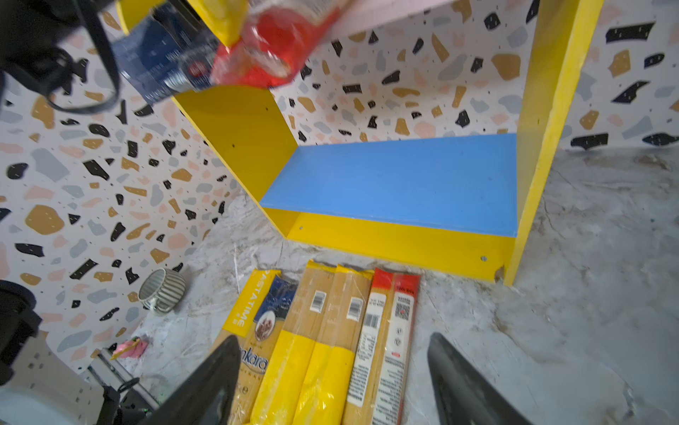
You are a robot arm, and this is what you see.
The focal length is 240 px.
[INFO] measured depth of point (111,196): 26 in.
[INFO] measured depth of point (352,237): 22 in.
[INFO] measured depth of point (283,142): 24 in.
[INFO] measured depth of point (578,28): 6 in.
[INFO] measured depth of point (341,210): 18 in.
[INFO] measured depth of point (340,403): 14 in.
